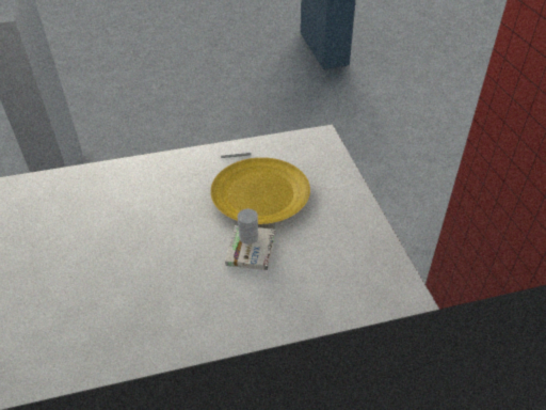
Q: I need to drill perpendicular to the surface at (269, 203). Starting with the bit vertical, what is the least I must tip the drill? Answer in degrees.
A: 0°
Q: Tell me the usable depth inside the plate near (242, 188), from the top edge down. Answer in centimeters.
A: 1.0 cm
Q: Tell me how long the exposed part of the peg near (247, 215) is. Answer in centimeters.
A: 4.6 cm
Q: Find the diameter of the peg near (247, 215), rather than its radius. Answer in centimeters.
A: 3.0 cm
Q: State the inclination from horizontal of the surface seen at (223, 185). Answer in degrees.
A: 20°
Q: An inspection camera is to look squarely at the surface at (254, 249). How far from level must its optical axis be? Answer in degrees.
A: 89°
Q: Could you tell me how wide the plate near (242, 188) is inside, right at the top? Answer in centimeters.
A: 16.6 cm
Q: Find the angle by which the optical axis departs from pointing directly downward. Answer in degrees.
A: 47°
